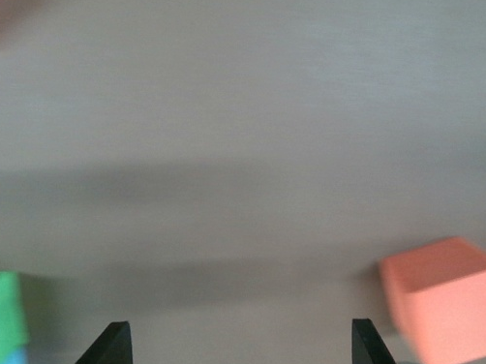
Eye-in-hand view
[INFO] finger-to-small orange matte foam cube at <450, 292> gap: 5.8 inches.
